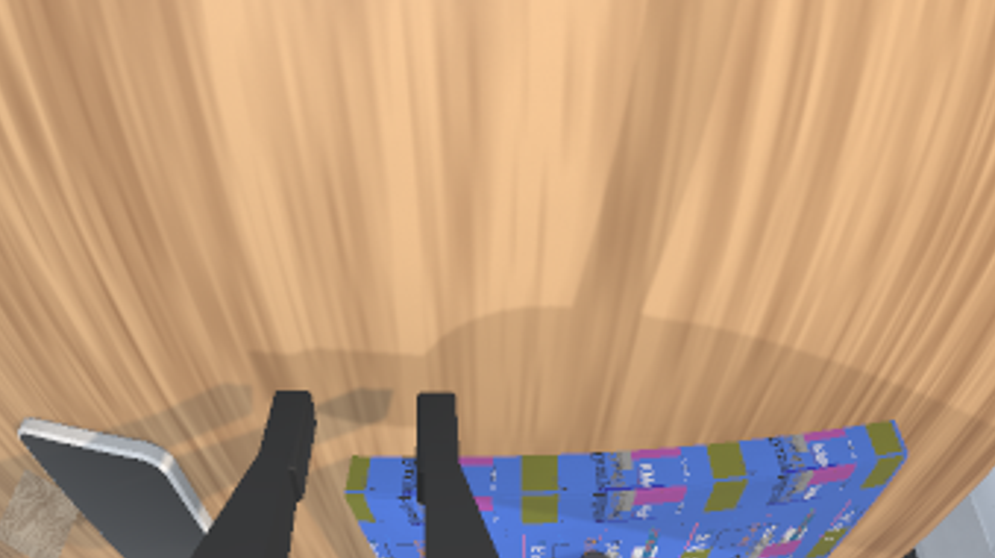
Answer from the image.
Input: Is the block at x=36, y=518 still farther away than 7 cm along the line the tool tip is pointing?
Output: No.
Input: Euclidean distance, fingertips → the phone?
Output: 14 cm.
Input: quick one: wrist camera frame, up or down for the fingers to point at the block at x=36, y=518
Output: Down.
Input: For the gripper to line up with the book, what vertical move in the end effector's frame is needed?
Output: 5 cm down.
Input: How far is point x=265, y=371 from where the fingertips are?
Output: 3 cm.
